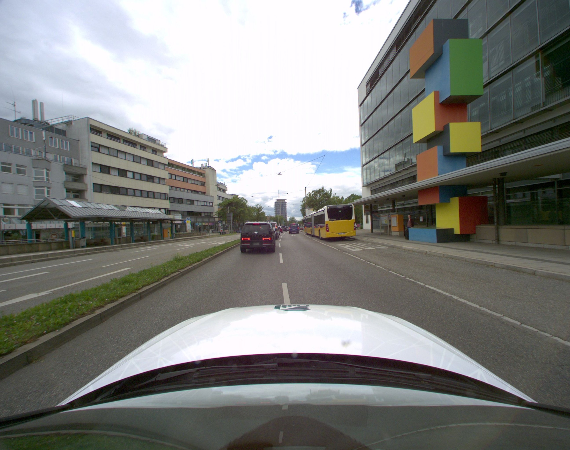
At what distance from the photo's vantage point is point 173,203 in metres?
62.6

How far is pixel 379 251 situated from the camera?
36.0 ft

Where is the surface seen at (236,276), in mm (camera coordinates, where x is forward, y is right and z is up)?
(6409, -1563, -1562)

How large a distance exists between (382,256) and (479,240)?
6.46 meters

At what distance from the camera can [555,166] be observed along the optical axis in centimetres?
843

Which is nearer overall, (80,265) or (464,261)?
(464,261)

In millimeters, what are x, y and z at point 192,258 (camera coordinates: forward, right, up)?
(8449, -3813, -1378)

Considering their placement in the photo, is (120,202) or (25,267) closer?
(25,267)

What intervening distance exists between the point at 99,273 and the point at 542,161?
640 inches

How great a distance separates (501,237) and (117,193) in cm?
5719

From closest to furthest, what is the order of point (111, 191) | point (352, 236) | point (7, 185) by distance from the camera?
1. point (352, 236)
2. point (7, 185)
3. point (111, 191)

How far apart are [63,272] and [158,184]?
52.0 meters

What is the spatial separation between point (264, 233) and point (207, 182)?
252 feet

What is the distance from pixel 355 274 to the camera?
21.4ft

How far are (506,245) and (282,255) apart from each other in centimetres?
1018

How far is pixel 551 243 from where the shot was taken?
27.6 ft

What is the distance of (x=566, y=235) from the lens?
7979 mm

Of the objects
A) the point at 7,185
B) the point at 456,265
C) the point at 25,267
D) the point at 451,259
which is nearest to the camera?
the point at 456,265

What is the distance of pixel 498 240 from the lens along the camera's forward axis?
10.4 m

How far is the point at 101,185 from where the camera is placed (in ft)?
136

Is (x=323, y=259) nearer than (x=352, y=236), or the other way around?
(x=323, y=259)

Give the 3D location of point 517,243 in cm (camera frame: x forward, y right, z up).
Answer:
(961, 1029, -88)

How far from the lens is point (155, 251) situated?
14986 millimetres
